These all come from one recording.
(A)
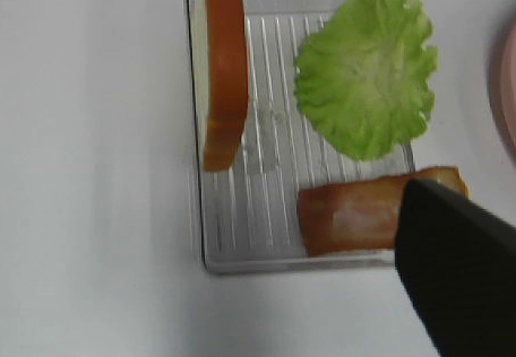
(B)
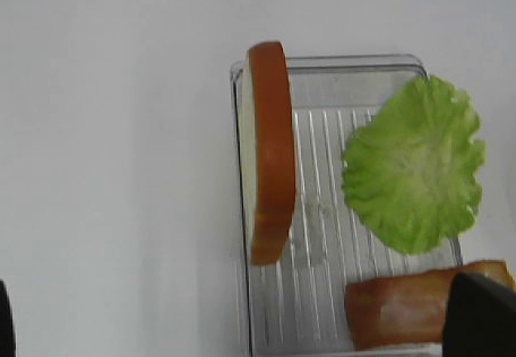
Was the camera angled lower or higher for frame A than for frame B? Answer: lower
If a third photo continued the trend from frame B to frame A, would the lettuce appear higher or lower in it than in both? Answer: higher
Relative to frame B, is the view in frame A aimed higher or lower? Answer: lower
